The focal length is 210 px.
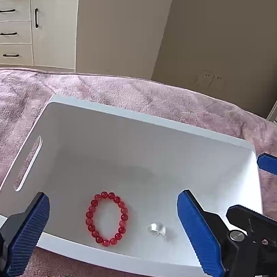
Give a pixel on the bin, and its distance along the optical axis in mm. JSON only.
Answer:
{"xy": [75, 124], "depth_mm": 276}

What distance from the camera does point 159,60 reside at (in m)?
1.027

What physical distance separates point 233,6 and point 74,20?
0.889 m

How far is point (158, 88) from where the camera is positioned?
18.34 inches

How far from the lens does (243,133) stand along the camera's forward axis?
451 mm

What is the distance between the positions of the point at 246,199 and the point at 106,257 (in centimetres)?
19.3

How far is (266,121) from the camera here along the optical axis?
507mm

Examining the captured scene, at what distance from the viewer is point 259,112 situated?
127.7 centimetres

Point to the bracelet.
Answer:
(107, 219)

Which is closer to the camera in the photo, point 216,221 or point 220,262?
point 220,262

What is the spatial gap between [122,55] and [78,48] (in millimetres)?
212

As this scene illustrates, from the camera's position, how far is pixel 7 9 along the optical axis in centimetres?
94.1

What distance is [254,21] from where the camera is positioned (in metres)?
0.823

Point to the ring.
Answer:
(157,229)

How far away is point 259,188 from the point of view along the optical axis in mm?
225

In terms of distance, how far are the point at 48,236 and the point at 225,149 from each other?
0.235 meters

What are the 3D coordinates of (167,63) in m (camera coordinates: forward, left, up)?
(1.045, -0.158, 0.390)

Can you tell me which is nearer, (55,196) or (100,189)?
(55,196)

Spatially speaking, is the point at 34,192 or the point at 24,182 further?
the point at 34,192

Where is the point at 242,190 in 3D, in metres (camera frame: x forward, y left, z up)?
(0.262, -0.149, -0.072)
